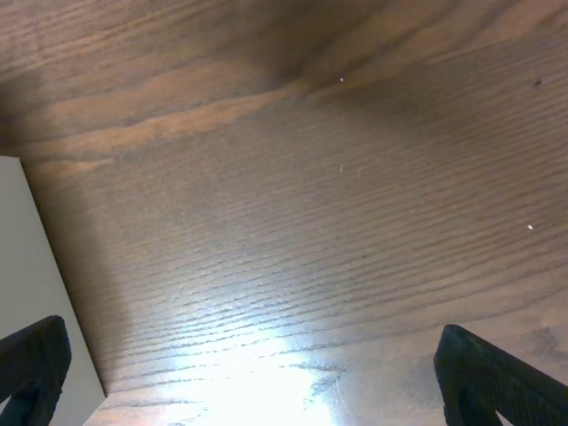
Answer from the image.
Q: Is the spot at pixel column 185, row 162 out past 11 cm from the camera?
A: Yes
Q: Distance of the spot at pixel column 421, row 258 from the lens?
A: ~25.5 cm
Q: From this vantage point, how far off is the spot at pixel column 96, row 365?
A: ~26.6 cm
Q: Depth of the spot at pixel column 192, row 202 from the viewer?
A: ~25.7 cm
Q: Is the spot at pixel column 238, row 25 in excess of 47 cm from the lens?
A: No
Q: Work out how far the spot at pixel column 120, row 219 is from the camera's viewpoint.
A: ~25.9 cm
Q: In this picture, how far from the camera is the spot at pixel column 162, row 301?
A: ~26.2 cm
